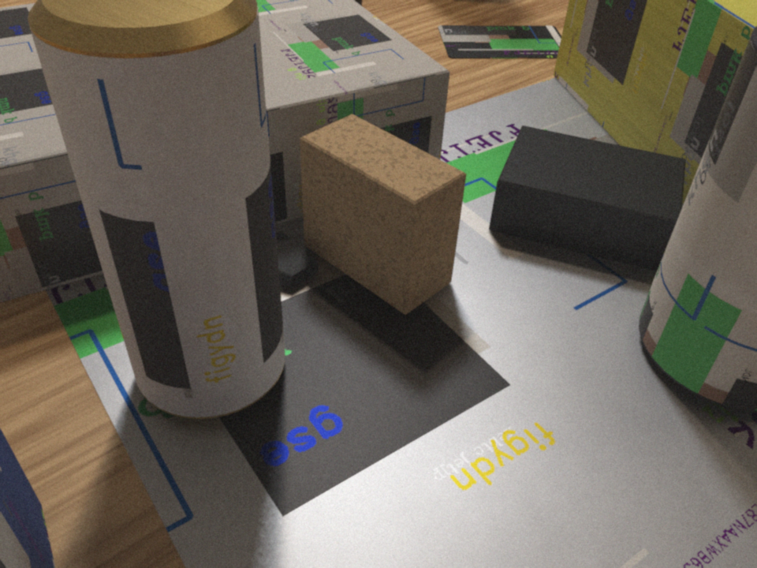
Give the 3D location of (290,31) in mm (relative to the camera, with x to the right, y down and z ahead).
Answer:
(-43, -123, 339)

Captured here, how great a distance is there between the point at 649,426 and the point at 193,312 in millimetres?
158

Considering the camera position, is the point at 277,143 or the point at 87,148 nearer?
the point at 87,148

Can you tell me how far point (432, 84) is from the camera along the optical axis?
0.313 metres

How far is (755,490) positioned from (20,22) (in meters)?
0.368

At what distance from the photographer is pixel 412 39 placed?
0.482 meters

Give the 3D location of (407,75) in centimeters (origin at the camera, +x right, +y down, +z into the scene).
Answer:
(1.3, -9.2, 30.8)

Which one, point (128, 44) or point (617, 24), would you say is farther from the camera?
point (617, 24)

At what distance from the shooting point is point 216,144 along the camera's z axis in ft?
0.559

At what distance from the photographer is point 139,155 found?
0.165 metres

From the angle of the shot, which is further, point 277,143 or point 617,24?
point 617,24

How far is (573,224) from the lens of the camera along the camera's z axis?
0.304 m

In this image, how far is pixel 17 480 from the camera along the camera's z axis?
0.185m

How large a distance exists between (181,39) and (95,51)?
0.72 inches

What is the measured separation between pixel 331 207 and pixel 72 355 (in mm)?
112

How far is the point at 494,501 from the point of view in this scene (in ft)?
0.716

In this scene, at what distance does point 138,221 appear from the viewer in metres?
0.178
